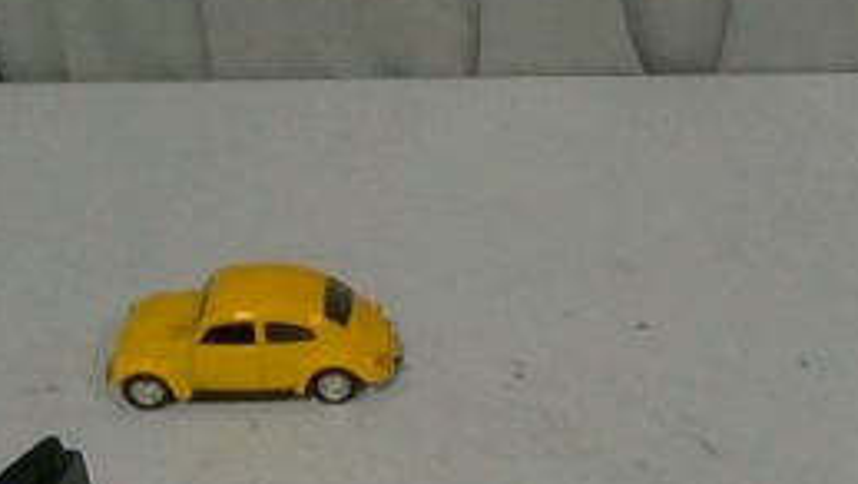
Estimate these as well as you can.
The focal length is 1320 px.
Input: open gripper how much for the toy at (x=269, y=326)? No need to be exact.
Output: Best guess: 46 mm.
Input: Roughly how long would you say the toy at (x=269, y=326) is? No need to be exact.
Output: About 96 mm, I think.
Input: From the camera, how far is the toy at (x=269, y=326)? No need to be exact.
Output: 455 mm or so.
